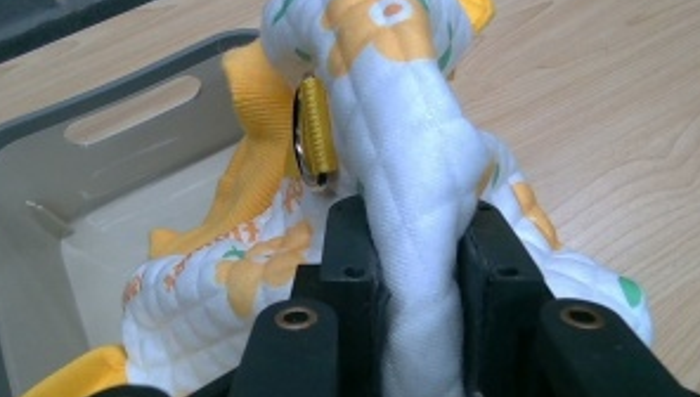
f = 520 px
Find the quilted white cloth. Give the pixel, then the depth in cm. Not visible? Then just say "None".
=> x=412, y=161, 8.3cm
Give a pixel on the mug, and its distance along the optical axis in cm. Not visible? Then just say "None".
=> None
